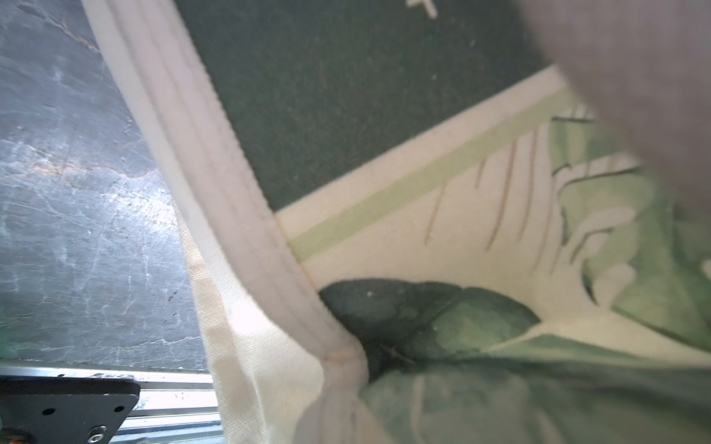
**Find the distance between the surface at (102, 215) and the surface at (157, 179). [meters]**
0.036 meters.

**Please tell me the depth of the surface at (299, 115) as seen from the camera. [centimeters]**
5.7 centimeters.

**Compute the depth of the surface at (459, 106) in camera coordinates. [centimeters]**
6.0 centimeters.

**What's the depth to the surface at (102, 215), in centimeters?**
15.2 centimeters.

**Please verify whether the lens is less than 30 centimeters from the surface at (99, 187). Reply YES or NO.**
YES.

